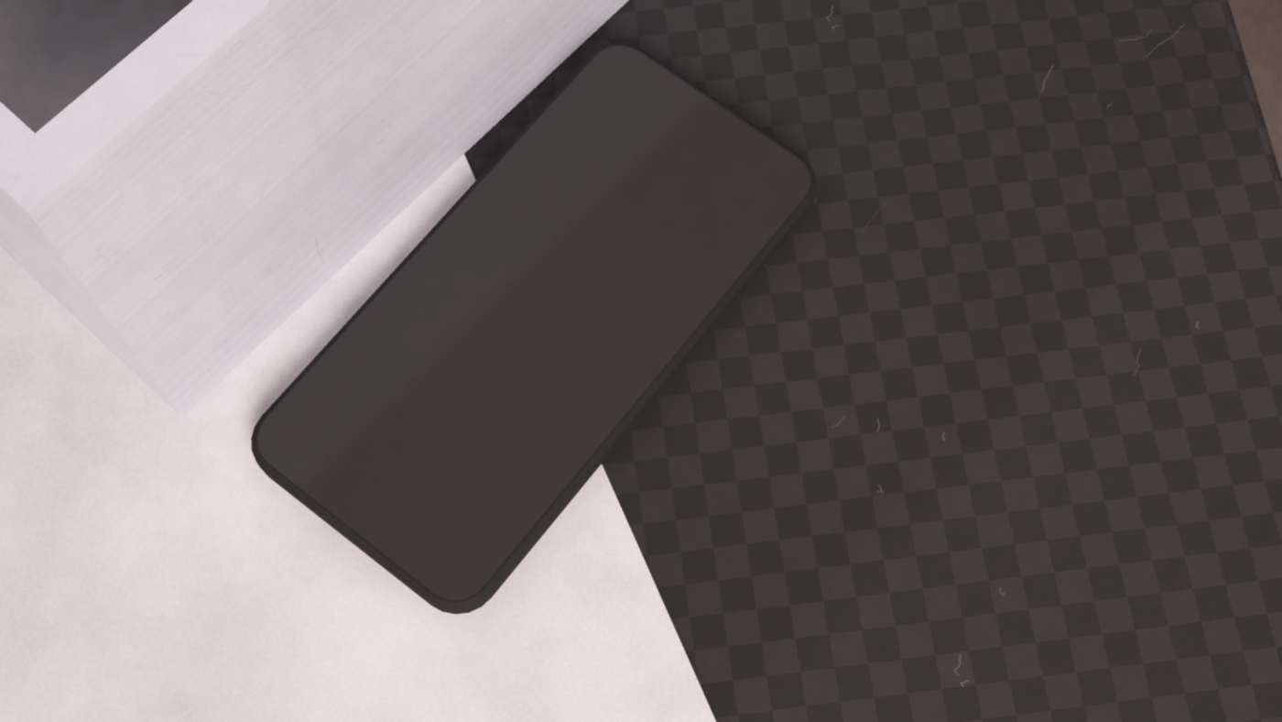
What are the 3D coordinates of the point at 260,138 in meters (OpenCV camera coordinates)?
(-0.086, -0.050, 0.375)

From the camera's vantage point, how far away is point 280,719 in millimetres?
407

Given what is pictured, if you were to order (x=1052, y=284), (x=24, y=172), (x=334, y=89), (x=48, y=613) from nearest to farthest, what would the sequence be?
(x=24, y=172)
(x=334, y=89)
(x=48, y=613)
(x=1052, y=284)

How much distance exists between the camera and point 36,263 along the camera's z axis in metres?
0.406

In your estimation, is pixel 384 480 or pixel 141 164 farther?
pixel 384 480

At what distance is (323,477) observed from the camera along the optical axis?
422 mm

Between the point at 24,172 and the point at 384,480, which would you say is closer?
the point at 24,172

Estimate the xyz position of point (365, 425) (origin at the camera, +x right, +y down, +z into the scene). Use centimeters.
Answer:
(-7.1, 1.7, 42.7)

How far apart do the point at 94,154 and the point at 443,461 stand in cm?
12.9

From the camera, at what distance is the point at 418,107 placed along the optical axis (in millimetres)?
425

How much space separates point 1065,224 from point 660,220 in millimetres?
113

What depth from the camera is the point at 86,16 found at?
0.477 meters

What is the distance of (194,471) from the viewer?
1.413 ft

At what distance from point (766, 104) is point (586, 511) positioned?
5.15 inches

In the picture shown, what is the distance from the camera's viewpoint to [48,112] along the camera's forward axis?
18.34 inches

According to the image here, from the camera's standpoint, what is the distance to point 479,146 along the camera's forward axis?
18.40 inches

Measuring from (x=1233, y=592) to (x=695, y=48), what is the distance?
21.0 centimetres

